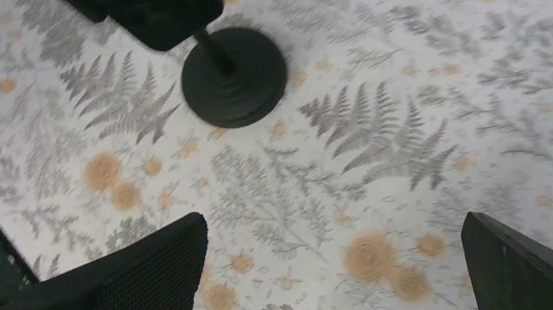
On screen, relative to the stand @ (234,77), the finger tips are lower.
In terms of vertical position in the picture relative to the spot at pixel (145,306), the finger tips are further up.
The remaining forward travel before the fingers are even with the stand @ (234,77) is 28 cm.
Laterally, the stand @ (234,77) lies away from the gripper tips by 10 cm left.
